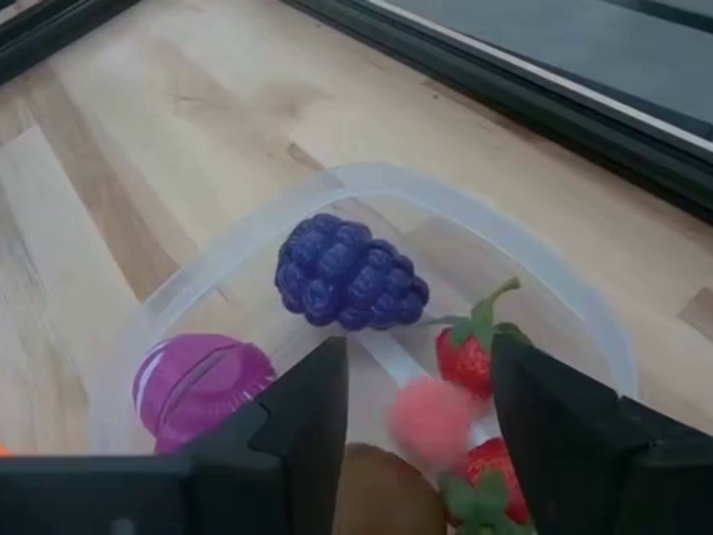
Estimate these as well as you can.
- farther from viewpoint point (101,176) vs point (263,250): Point (101,176).
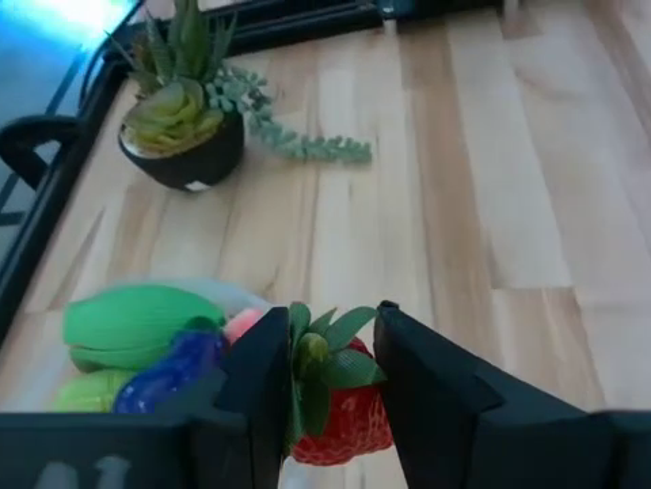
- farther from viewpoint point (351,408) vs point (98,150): Point (98,150).
